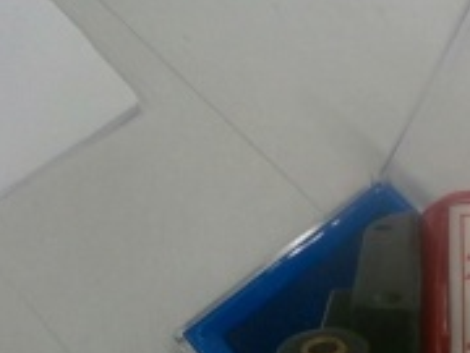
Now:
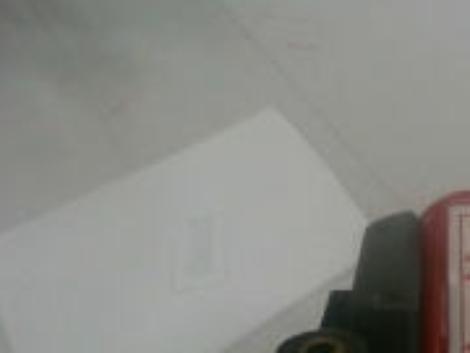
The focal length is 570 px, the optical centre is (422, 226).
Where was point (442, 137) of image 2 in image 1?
out of view
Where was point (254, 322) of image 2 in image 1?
out of view
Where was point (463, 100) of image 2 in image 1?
out of view
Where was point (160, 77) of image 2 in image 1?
out of view
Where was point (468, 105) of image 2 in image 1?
out of view
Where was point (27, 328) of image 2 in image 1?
out of view
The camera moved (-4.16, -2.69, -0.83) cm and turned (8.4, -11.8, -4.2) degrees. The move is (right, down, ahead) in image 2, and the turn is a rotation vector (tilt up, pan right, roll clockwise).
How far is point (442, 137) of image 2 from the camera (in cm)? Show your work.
In image 1: out of view, so can't triangulate
Estimated depth ~ 28.4 cm
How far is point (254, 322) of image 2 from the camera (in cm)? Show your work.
In image 1: out of view, so can't triangulate
Estimated depth ~ 22.9 cm
